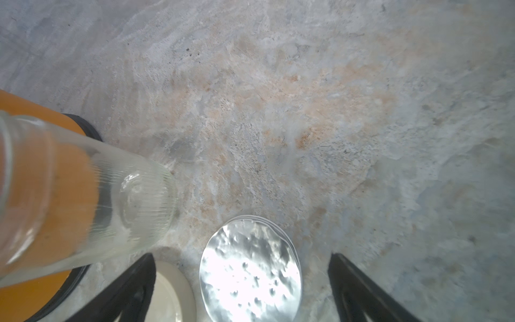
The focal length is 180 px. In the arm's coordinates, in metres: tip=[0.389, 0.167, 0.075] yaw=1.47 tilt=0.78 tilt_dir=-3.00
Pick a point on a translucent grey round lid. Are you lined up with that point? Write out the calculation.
Translucent grey round lid: pixel (251, 276)
Where the gripper would land if lowered vertically: (261, 248)
Offset right in the image ≈ -0.009 m
Offset up in the image ≈ -0.020 m
Image right, in the arm's axes = (cos(yaw), sin(yaw)) = (cos(1.47), sin(1.47)) = (0.101, 0.995)
Image up, in the arm's axes = (-sin(yaw), cos(yaw)) = (-0.995, 0.101)
Move = offset right × image right + offset up × image up = -0.009 × (0.101, 0.995) + (-0.020) × (-0.995, 0.101) = (0.019, -0.011) m
Target = tip + move = (0.389, 0.167) + (0.019, -0.011) = (0.408, 0.156) m
Length of the move = √(0.019² + (-0.011)²) = 0.022 m
Lined up (within 0.02 m)? 0.022 ≥ 0.02, so no
